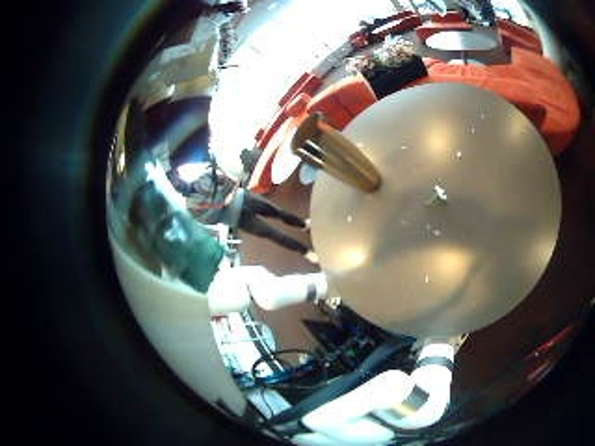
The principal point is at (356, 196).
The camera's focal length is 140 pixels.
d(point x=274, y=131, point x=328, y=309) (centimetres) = 427.8
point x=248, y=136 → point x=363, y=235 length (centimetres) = 529.1
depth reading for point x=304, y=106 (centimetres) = 198.5
